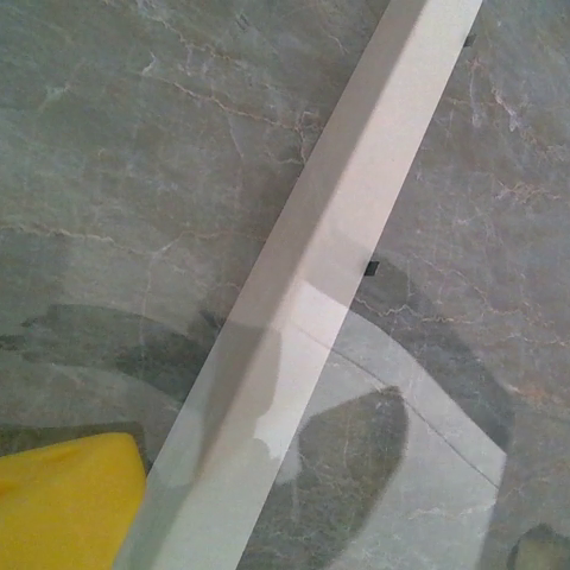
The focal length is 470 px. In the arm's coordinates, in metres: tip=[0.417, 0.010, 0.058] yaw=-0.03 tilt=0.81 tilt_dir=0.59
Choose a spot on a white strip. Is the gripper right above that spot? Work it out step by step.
White strip: pixel (217, 463)
Spot straight below the gripper: (293, 430)
Offset right in the picture ≈ -0.019 m
Offset up in the picture ≈ -0.004 m
Picture right, in the arm's axes = (cos(yaw), sin(yaw)) = (cos(-0.03), sin(-0.03)) = (1.000, -0.030)
Picture up, in the arm's axes = (-sin(yaw), cos(yaw)) = (0.030, 1.000)
Move = offset right · picture right + offset up · picture up = -0.019 · (1.000, -0.030) + (-0.004) · (0.030, 1.000) = (-0.019, -0.003) m
New position = tip + move = (0.417, 0.010) + (-0.019, -0.003) = (0.398, 0.007) m
Distance to move = √((-0.019)² + (-0.003)²) = 0.019 m
Lined up (within 0.02 m)? 0.019 < 0.02, so yes
